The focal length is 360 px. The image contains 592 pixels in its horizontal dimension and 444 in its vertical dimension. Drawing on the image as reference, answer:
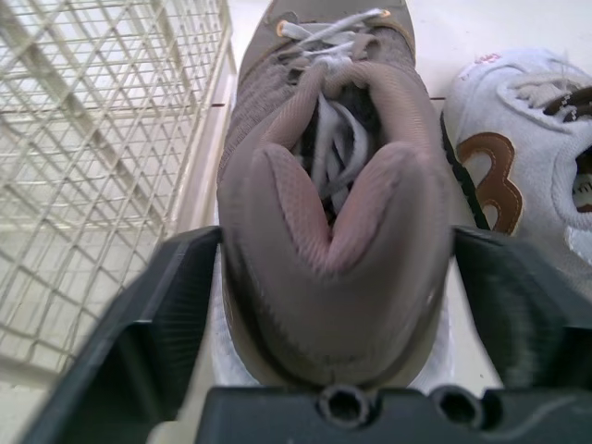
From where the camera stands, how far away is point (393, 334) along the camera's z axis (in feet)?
0.228

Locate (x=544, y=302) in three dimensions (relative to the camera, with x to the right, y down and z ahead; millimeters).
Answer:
(44, 14, 64)

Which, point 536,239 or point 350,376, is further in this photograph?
point 536,239

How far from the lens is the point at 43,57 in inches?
4.04

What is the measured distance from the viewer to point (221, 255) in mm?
92

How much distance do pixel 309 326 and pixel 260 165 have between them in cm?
3.5

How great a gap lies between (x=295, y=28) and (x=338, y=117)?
0.067m

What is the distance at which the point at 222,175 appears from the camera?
10.1cm

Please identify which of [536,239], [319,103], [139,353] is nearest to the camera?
[139,353]

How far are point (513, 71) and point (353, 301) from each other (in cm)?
15.8

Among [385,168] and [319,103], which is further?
[319,103]

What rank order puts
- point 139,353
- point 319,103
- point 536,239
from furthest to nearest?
1. point 536,239
2. point 319,103
3. point 139,353

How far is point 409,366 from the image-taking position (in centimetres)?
7.8

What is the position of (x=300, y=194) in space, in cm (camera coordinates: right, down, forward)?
(0.1, -0.6, 7.5)

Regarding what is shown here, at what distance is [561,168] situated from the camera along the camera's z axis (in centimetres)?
12.6

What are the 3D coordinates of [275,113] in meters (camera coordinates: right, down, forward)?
(-0.006, -0.030, 0.100)

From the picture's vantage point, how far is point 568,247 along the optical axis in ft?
0.401

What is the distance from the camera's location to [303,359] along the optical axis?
7.2 centimetres

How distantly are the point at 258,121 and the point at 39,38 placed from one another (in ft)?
0.212

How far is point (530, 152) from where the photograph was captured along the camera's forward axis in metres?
0.137

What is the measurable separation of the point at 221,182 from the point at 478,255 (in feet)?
0.210

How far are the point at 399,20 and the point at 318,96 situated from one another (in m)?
0.067
